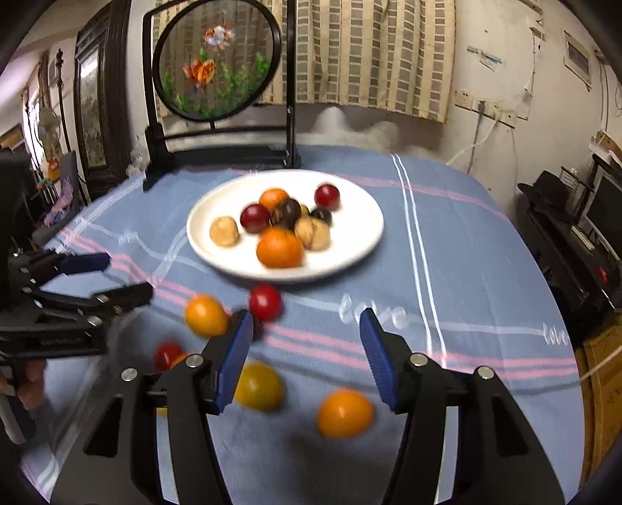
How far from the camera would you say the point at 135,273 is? 24.3 centimeters.
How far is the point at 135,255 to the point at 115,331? 11.7 centimeters.
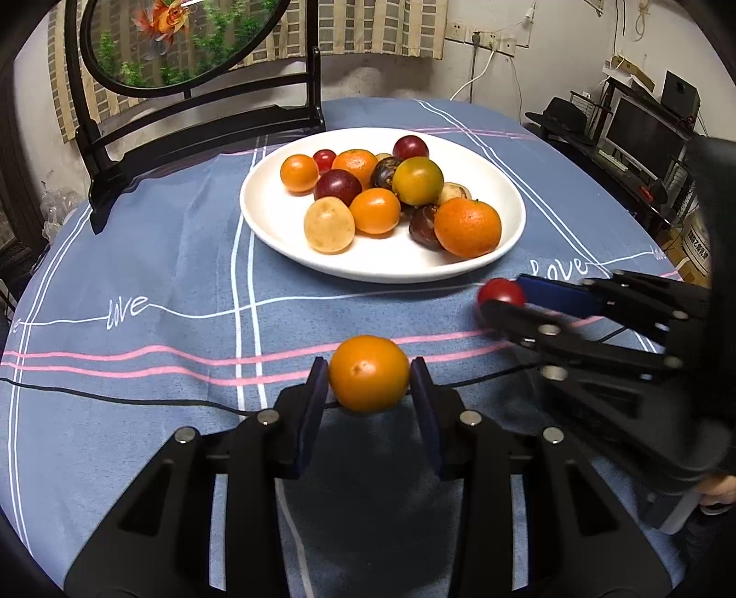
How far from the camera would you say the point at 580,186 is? 30.9 centimeters.
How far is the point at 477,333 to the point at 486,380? 3.3 centimeters.
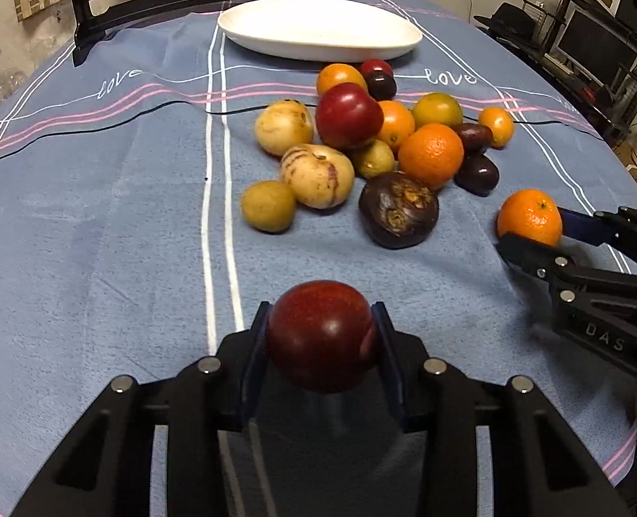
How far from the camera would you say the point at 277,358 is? 9.6 centimeters.
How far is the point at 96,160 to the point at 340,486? 25.5 centimeters.
